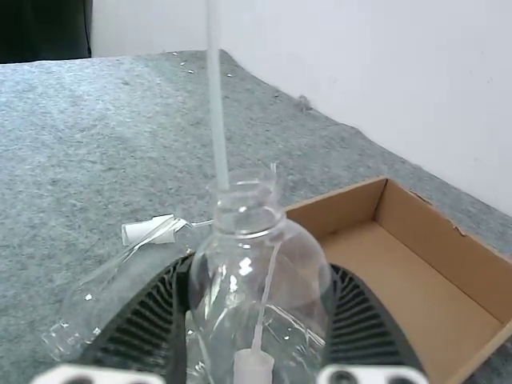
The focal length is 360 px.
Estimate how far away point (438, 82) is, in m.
0.443
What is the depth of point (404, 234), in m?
0.348
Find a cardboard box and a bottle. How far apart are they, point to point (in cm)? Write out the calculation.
Cardboard box: pixel (442, 283), depth: about 31.9 cm
Bottle: pixel (260, 290), depth: about 10.5 cm
Difference across the image: about 16.6 cm
Depth difference = 31.9 - 10.5 = 21.4 cm
Distance = sqrt(difference across the image^2 + depth difference^2) = sqrt(16.6^2 + 21.4^2) = 27.1 cm
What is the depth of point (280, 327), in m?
0.106
